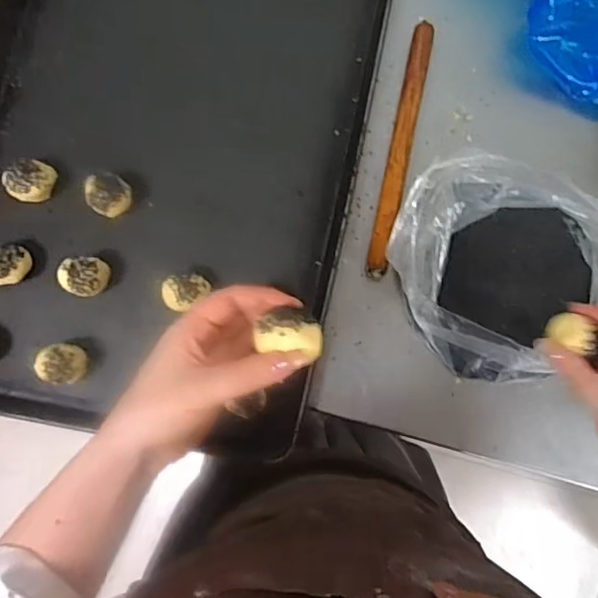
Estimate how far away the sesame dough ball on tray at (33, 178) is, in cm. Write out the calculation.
Edge pixels: (0, 177), (58, 177)
Actual span: about 6.0 cm
Span in pixels = 58 - 0 = 58 px
Focal length: about 540 px
Depth = focal length * actual span / span in pixels = 540 * 6.0 / 58 = 55.9 cm
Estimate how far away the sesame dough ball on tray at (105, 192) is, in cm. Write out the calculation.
Edge pixels: (84, 194), (132, 194)
Actual span: about 5.1 cm
Span in pixels = 132 - 84 = 48 px
Depth = focal length * actual span / span in pixels = 540 * 5.1 / 48 = 57.4 cm
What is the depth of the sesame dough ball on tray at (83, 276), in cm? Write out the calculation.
Edge pixels: (56, 276), (111, 276)
Actual span: about 5.7 cm
Span in pixels = 111 - 56 = 55 px
Depth = focal length * actual span / span in pixels = 540 * 5.7 / 55 = 56.0 cm
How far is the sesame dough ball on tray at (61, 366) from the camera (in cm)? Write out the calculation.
Edge pixels: (33, 363), (88, 363)
Actual span: about 5.6 cm
Span in pixels = 88 - 33 = 55 px
Depth = focal length * actual span / span in pixels = 540 * 5.6 / 55 = 55.0 cm
